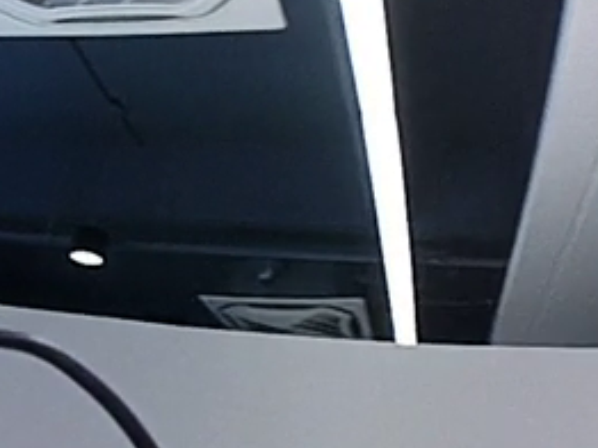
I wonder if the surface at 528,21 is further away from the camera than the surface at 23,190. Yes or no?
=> No
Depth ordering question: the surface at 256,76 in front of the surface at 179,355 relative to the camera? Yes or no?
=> No
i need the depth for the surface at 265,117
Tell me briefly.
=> I'd estimate 3.64 m.
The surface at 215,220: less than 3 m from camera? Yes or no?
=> No
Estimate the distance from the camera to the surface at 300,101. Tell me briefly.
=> It's about 3.48 m away.
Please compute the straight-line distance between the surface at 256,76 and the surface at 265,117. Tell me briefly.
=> It comes to 0.32 m.
